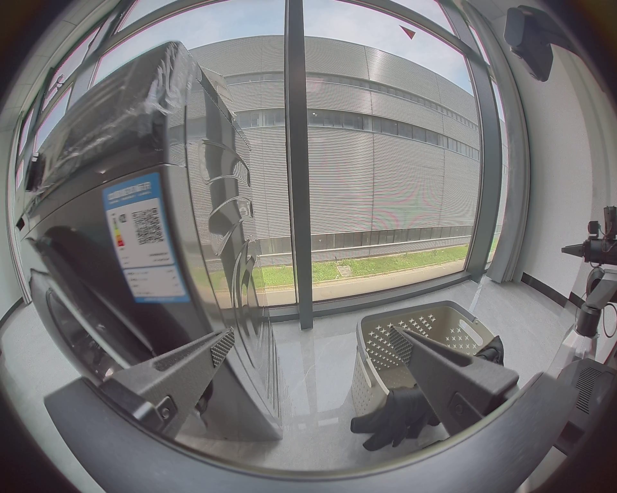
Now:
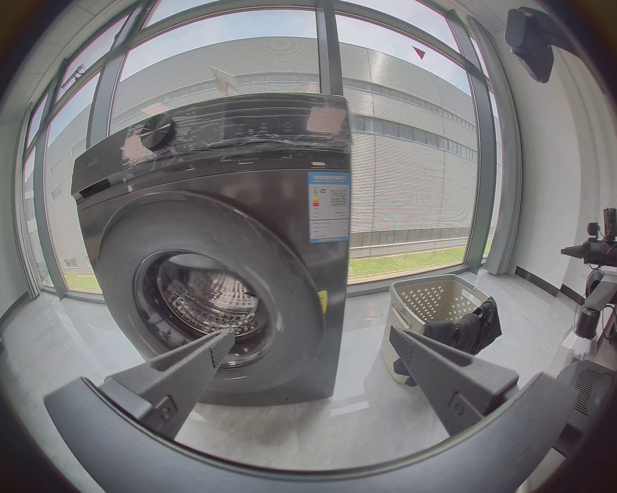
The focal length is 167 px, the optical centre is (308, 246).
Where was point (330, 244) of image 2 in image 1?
[164, 305]
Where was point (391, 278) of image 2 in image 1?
[379, 290]
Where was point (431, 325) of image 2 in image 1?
[397, 399]
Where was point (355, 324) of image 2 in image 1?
[327, 349]
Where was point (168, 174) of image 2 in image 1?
out of view
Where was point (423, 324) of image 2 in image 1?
[387, 394]
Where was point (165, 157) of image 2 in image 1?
out of view
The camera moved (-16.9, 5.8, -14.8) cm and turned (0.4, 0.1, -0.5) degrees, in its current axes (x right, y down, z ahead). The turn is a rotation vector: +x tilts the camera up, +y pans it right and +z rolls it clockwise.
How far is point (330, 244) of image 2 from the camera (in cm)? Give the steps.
In image 1: (164, 305)
Lens distortion: too large to triangulate
Depth by eye ≈ 26.7 cm
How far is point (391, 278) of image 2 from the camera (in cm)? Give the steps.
In image 1: (379, 290)
Lens distortion: too large to triangulate
Depth by eye ≈ 114.8 cm
